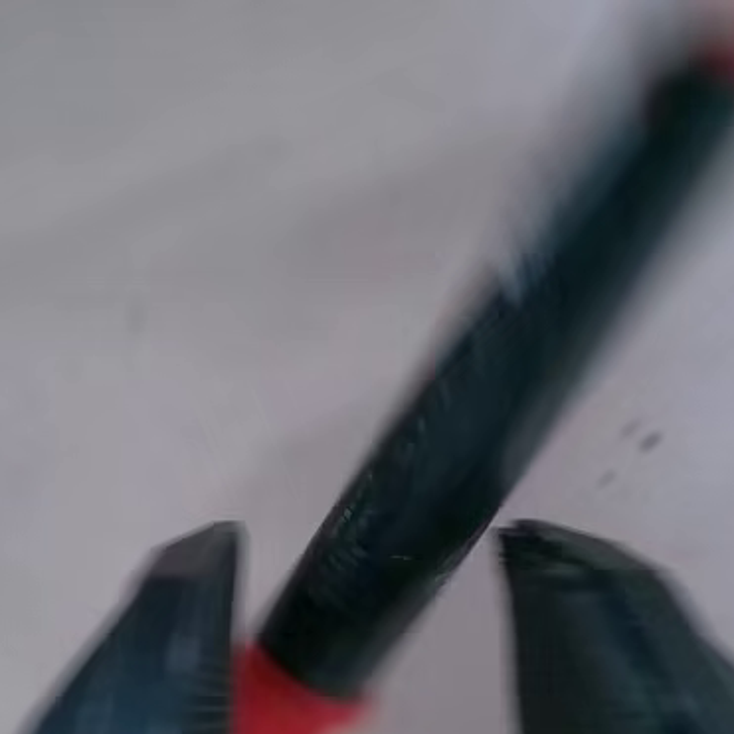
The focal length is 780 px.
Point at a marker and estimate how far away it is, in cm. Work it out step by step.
Pixel: (469, 456)
Endpoints: (415, 393), (527, 468)
Span in the image = sqrt((527 - 415)^2 + (468 - 393)^2) = 135 px
Physical span ≈ 1.7 cm
Depth = focal length * physical span / span in the image = 780 * 1.7 / 135 = 9.8 cm
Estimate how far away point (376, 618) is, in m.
0.099
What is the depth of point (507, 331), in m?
0.093
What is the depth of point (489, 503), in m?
0.096
